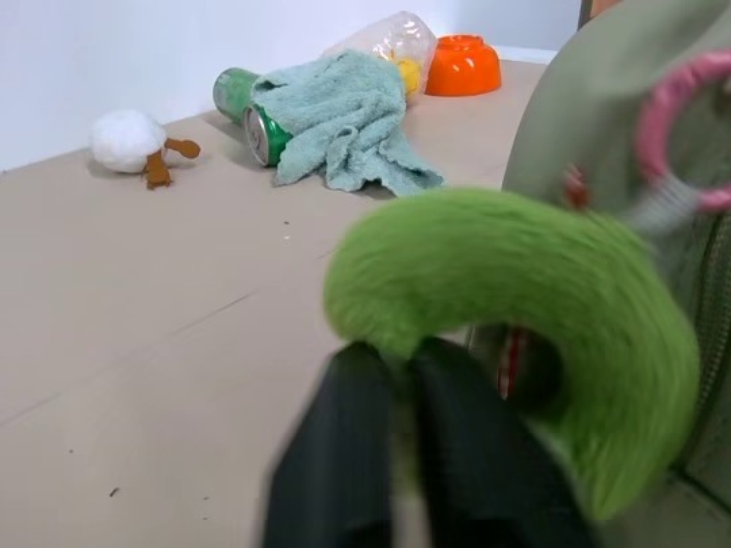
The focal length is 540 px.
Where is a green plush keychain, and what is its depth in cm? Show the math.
Location: (443, 260)
Endpoints: (381, 207), (689, 428)
Size in pixels = √((689 - 381)² + (428 - 207)²) = 379 px
True size ≈ 5.9 cm
Distance from the camera = focal length · true size / size in pixels = 540 · 5.9 / 379 = 8.4 cm
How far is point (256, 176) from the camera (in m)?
0.458
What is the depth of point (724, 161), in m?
0.082
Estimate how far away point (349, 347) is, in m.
0.092
